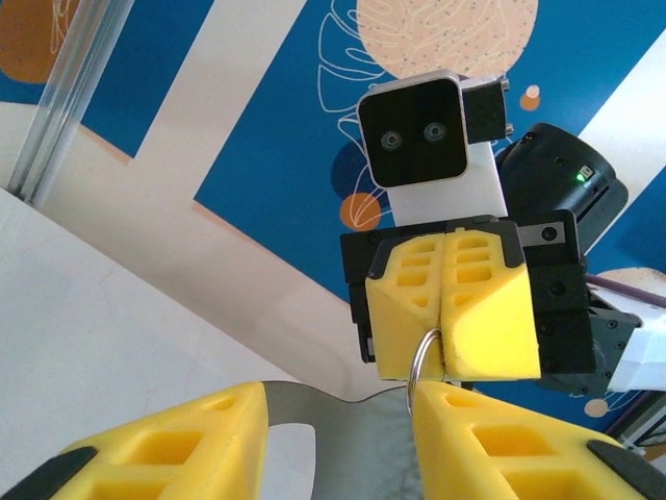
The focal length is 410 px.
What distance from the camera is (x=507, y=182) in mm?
238

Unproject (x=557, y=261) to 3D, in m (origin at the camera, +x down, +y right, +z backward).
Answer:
(0.005, 0.095, -0.172)

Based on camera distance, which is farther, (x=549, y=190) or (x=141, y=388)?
(x=141, y=388)

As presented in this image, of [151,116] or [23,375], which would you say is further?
[151,116]

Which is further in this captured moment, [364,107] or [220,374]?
[220,374]

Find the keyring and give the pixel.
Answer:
(417, 358)

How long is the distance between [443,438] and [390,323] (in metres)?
0.054

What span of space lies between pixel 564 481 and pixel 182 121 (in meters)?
0.655

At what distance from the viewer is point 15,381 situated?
372 mm

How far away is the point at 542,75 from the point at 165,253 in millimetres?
622

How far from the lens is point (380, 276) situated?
0.138 meters

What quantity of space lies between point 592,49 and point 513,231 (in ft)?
1.799

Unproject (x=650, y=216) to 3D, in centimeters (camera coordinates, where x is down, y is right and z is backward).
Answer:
(-4.8, 45.6, -58.2)

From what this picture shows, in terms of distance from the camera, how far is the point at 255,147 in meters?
0.614

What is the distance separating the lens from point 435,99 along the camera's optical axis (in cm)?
16.1

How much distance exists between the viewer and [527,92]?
55.9cm

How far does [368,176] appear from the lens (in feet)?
1.995

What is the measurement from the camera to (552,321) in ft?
0.547
